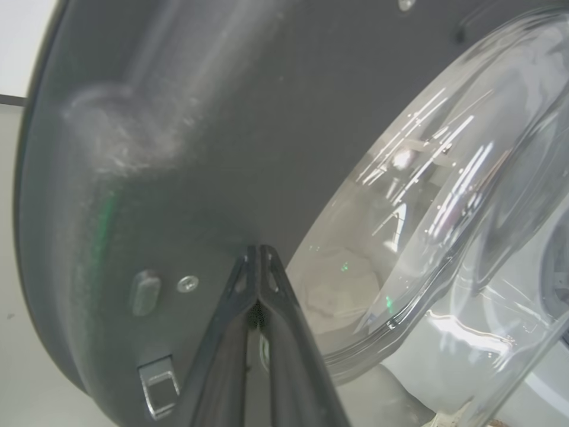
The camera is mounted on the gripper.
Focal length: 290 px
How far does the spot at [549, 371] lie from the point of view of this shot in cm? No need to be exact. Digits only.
44
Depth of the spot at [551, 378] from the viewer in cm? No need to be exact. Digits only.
44
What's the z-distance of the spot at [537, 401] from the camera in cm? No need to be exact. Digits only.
45
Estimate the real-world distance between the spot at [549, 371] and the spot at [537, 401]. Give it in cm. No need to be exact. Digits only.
5
